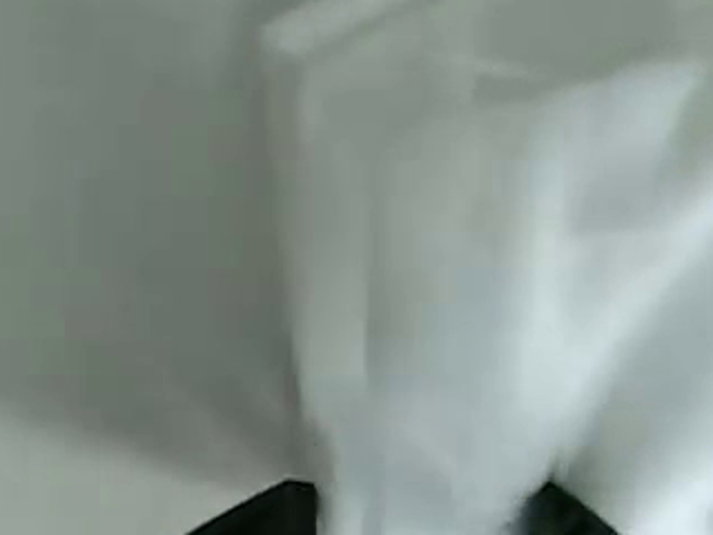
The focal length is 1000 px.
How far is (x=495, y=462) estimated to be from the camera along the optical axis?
0.381ft

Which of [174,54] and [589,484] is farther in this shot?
[589,484]

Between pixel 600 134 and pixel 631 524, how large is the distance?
0.048 meters

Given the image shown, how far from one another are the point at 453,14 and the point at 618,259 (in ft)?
0.097

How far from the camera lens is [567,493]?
0.117 m

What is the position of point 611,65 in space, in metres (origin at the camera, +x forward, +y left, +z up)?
(0.096, -0.024, 0.019)

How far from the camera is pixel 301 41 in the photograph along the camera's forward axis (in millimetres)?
95

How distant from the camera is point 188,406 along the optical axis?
0.380ft

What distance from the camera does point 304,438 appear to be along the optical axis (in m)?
0.116

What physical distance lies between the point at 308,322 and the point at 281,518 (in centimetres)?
2.5

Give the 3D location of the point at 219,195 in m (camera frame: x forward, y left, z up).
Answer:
(0.102, 0.014, 0.007)

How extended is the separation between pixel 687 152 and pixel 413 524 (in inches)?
2.16

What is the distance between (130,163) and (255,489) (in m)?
0.043

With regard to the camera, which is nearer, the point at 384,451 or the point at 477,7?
the point at 477,7

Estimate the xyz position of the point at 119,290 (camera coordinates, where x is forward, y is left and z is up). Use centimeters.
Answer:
(10.9, 2.6, -0.3)

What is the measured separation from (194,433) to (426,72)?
0.050 metres

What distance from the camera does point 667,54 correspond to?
0.310 ft

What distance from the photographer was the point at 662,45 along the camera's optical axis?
94 millimetres

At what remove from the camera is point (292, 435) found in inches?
4.57

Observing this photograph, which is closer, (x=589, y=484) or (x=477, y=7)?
(x=477, y=7)

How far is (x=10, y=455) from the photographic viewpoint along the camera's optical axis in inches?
4.84
